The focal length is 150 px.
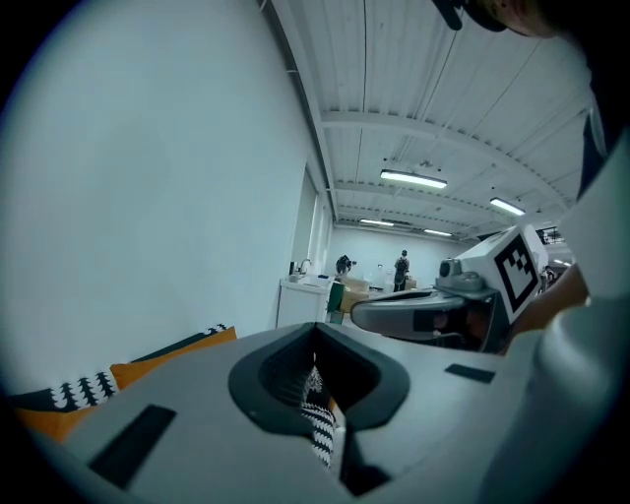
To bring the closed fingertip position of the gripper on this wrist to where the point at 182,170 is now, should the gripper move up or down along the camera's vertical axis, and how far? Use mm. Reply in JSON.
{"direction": "up", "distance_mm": 366}

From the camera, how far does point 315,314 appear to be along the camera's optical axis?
140.9cm

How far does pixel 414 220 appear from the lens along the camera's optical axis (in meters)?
4.446

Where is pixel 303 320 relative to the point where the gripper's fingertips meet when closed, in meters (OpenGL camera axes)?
(-0.099, -0.647, -1.308)

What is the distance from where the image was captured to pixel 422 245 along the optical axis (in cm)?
479.3

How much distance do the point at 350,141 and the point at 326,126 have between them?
61.8cm

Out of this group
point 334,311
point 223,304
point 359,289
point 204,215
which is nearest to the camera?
point 204,215

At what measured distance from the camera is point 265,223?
1.095 m

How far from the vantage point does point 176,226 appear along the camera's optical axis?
17.80 inches

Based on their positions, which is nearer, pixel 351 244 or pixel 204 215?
pixel 204 215

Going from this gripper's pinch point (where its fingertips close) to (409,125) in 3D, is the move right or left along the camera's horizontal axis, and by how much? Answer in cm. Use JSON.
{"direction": "right", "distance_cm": 111.8}

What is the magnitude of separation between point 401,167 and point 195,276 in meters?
3.207

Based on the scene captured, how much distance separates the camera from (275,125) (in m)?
0.956

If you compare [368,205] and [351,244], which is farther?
[351,244]

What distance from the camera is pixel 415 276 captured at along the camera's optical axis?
4734 millimetres

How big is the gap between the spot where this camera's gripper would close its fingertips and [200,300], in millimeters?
744

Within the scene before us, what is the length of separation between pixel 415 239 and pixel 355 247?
230.9 centimetres

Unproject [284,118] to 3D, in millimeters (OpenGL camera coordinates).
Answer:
(-251, 1203, -1072)

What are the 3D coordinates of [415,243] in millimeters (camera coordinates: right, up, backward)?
(3799, 277, -4842)

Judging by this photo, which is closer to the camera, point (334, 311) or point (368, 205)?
point (334, 311)

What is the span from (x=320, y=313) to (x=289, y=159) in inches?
61.18

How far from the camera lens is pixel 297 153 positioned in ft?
4.856

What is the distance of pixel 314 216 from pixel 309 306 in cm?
230.0

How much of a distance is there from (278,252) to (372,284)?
4.828m

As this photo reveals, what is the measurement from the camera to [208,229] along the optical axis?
23.93 inches

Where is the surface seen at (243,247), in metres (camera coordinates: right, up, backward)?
(-0.432, 0.022, -0.882)

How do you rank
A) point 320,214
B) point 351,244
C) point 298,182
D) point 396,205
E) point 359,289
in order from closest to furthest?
1. point 298,182
2. point 359,289
3. point 320,214
4. point 396,205
5. point 351,244
